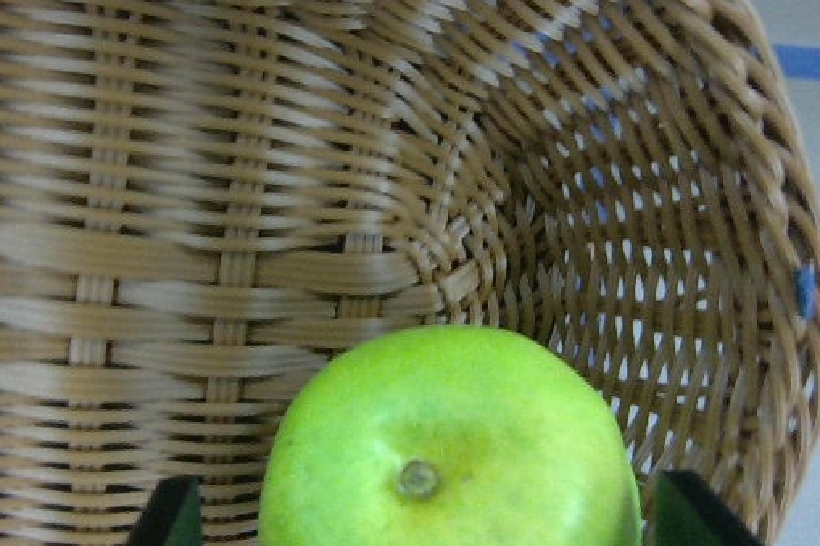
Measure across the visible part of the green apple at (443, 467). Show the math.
True size ≈ 7.8 cm
Edges: (268, 467), (630, 467)
Size in pixels = 630 − 268 = 362 px
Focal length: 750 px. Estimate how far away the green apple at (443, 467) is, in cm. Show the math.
Depth = focal length × true size ÷ size in pixels = 750 × 7.8 ÷ 362 = 16.2 cm
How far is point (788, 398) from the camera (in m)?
0.173
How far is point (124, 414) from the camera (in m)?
0.196
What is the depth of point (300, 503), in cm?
15.5
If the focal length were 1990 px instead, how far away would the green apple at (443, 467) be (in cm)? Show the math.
Depth = focal length × true size ÷ size in pixels = 1990 × 7.8 ÷ 362 = 42.9 cm
